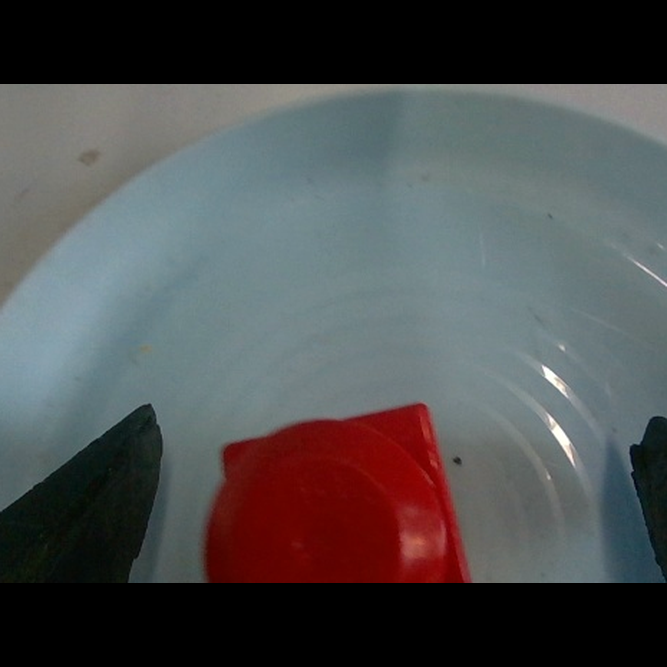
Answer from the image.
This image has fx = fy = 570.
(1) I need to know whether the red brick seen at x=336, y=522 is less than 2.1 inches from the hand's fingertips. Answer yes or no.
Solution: Yes
